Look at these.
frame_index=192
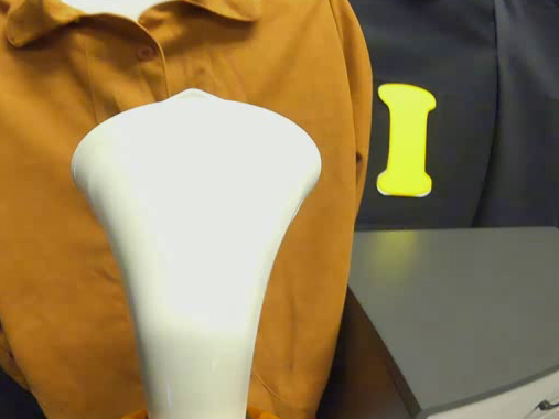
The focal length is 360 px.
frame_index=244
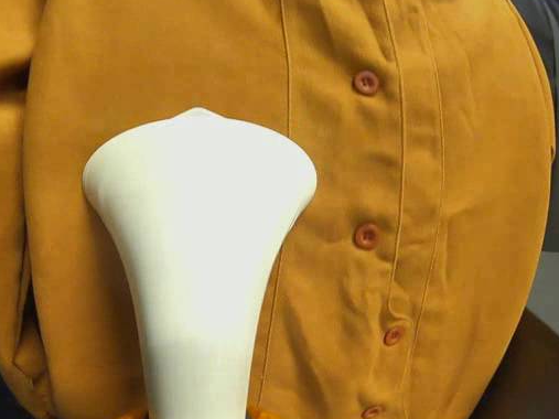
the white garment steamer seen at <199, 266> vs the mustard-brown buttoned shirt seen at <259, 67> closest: the white garment steamer
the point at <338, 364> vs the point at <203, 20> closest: the point at <203, 20>
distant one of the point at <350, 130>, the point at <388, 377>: the point at <388, 377>
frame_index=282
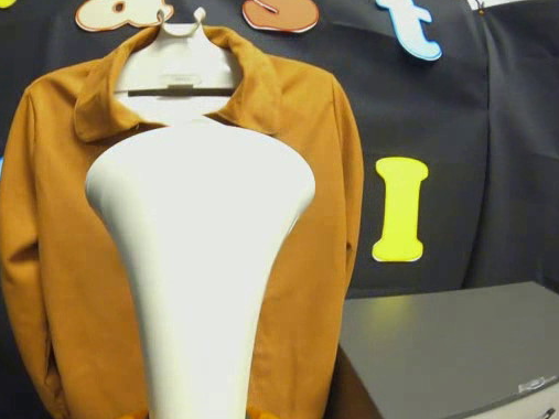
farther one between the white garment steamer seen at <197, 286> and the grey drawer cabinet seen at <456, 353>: the grey drawer cabinet
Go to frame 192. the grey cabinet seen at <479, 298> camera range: 0.33 m
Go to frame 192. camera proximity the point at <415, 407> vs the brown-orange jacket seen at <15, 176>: the point at <415, 407>
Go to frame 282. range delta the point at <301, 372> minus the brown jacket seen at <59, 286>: 0.06 m
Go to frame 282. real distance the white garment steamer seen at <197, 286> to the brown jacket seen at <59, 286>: 0.32 m
